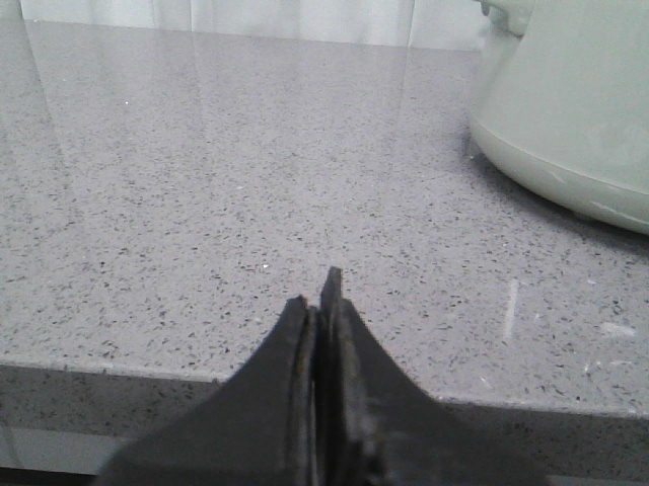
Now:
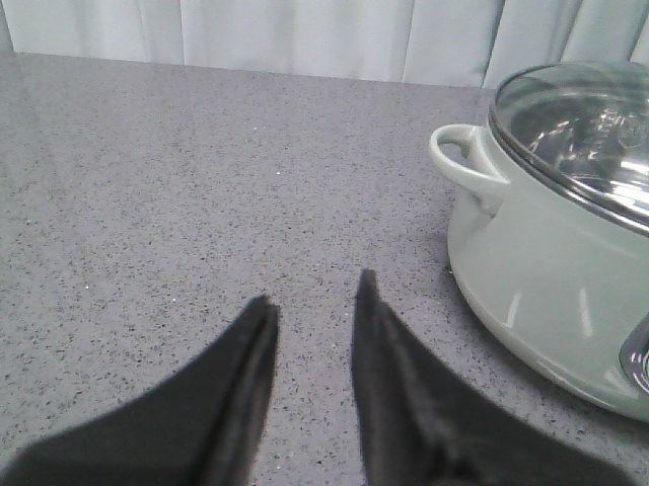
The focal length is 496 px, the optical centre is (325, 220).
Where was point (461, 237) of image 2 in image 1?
[485, 88]
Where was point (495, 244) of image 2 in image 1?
[525, 66]
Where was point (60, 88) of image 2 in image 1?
[66, 42]
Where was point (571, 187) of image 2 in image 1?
out of view
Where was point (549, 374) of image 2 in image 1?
[590, 200]
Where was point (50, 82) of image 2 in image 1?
[57, 39]
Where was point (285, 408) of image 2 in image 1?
[299, 239]
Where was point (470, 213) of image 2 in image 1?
[494, 54]
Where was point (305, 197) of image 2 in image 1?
[315, 110]
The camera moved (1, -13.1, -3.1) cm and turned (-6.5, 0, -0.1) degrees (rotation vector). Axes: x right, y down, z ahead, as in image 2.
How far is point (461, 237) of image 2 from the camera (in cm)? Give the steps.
Same point in image 1: (485, 88)
Lens distortion: small
Without the rotation = (485, 88) rotated by (6.5, 0, 0.1) degrees = (491, 26)
Parallax in y = 26 - 237 = -211 px
Pixels from centre = 26 - 220 = -194 px
Depth = (focal length × move down - pixels from centre × move ahead) / parallax = (496 × (-13.1) - (-194) × (-3.1)) / (-211) = (-6497.6 - 601.4) / (-211) = -7099 / (-211) = 33.6 cm
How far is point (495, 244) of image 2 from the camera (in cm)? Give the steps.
Same point in image 1: (525, 66)
Lens distortion: small
Without the rotation = (525, 66) rotated by (6.5, 0, 0.1) degrees = (534, 2)
Parallax in y = 2 - 244 = -242 px
Pixels from centre = 2 - 220 = -218 px
Depth = (focal length × move down - pixels from centre × move ahead) / parallax = (496 × (-13.1) - (-218) × (-3.1)) / (-242) = (-6497.6 - 675.8) / (-242) = -7173.4 / (-242) = 29.6 cm
